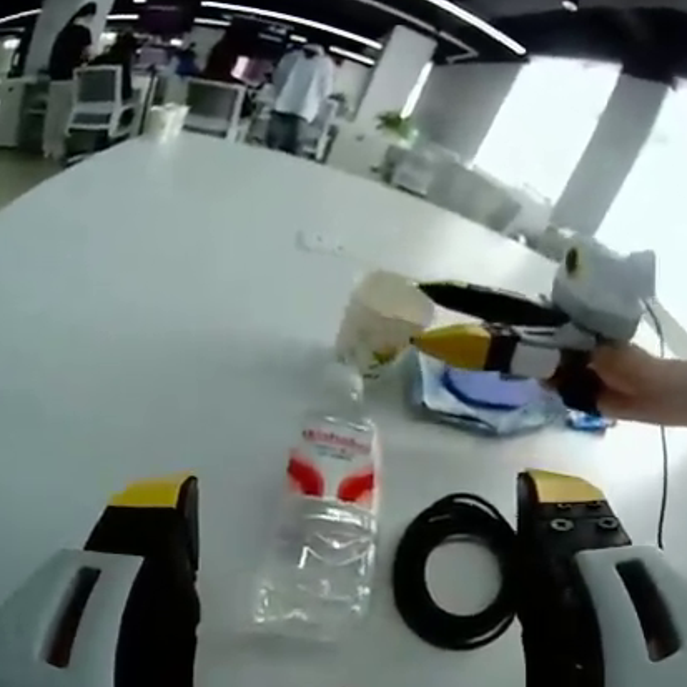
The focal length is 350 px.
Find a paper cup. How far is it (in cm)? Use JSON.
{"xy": [363, 341], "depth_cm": 26.9}
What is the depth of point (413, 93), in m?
4.65
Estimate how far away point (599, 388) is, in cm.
23.3
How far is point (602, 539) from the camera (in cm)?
6.0
